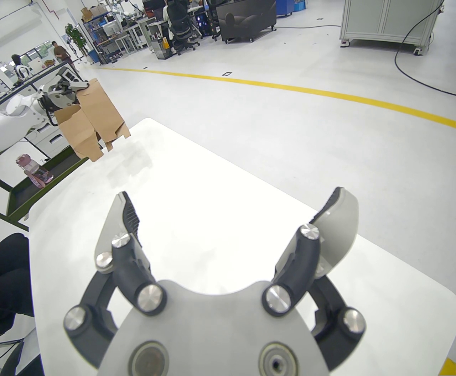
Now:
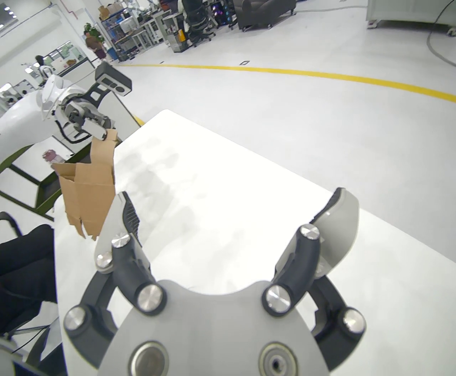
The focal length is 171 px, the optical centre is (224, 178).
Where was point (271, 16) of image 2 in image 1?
[253, 30]
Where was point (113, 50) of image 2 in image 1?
[94, 53]
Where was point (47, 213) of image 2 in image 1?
[19, 221]
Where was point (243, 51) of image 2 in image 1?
[225, 62]
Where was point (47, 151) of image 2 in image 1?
[21, 156]
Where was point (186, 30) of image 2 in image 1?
[170, 38]
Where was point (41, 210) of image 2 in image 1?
[13, 217]
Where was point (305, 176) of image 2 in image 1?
[284, 183]
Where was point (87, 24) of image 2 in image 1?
[69, 25]
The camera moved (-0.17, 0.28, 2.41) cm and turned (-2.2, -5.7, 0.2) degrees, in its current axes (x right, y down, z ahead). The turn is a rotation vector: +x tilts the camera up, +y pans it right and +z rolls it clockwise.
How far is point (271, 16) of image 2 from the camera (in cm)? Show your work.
Match in image 1: (253, 30)
Lens distortion: too large to triangulate
Depth ≈ 232.0 cm
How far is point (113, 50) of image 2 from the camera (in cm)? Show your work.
Match in image 1: (94, 53)
Lens distortion: too large to triangulate
Depth ≈ 370.9 cm
